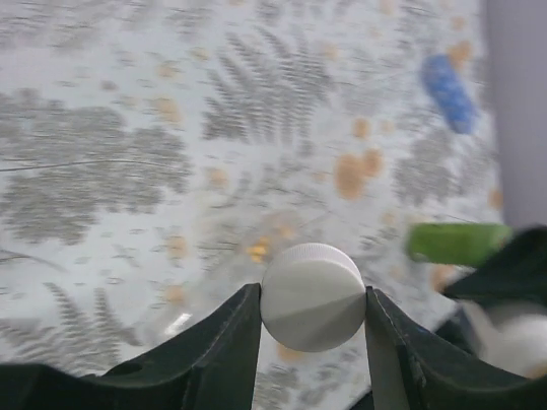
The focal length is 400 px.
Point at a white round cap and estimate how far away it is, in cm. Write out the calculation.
Location: (312, 304)
Edge pixels: (313, 244), (313, 351)
Size in the image = 351 - 244 = 107 px
Real size ≈ 4.1 cm
Depth = focal length · real size / size in the image = 400 · 4.1 / 107 = 15.3 cm
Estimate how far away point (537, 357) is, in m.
0.188
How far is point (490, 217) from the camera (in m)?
0.652
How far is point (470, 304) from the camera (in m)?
0.240
